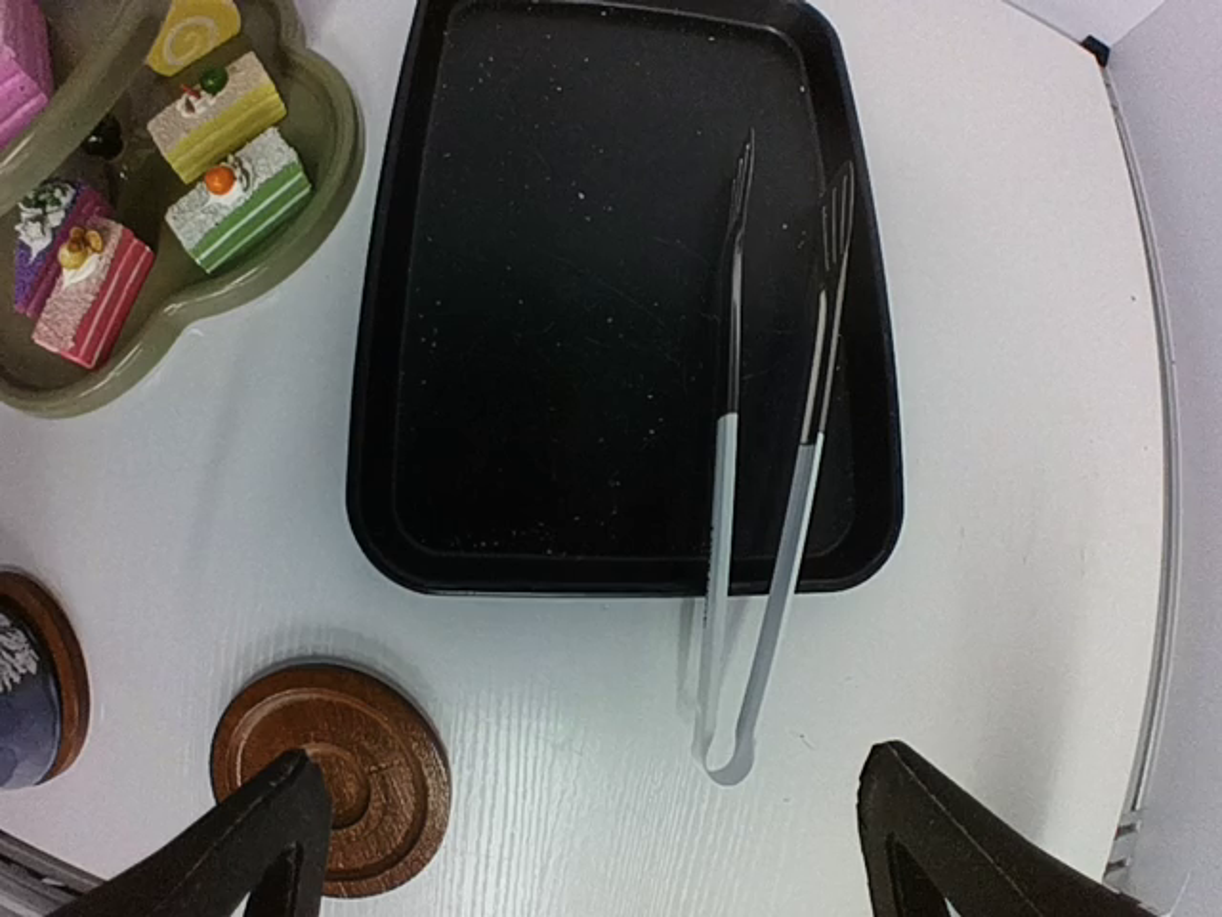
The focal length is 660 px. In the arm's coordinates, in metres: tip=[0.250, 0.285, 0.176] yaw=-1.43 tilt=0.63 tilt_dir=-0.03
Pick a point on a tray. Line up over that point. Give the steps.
Tray: pixel (384, 383)
Spot straight below the gripper: (543, 651)
Error right in the image ≈ -0.067 m
Error up in the image ≈ 0.112 m
Image right, in the arm's axes = (cos(yaw), sin(yaw)) = (cos(-1.43), sin(-1.43)) = (0.140, -0.990)
Image up, in the arm's axes = (-sin(yaw), cos(yaw)) = (0.990, 0.140)
Move = error right × image right + error up × image up = -0.067 × (0.140, -0.990) + 0.112 × (0.990, 0.140) = (0.102, 0.082) m
New position = tip + move = (0.250, 0.285) + (0.102, 0.082) = (0.352, 0.367) m
Length of the move = √(0.102² + 0.082²) = 0.131 m
Lined up before the move (within 0.02 m)? 0.131 ≥ 0.02, so no
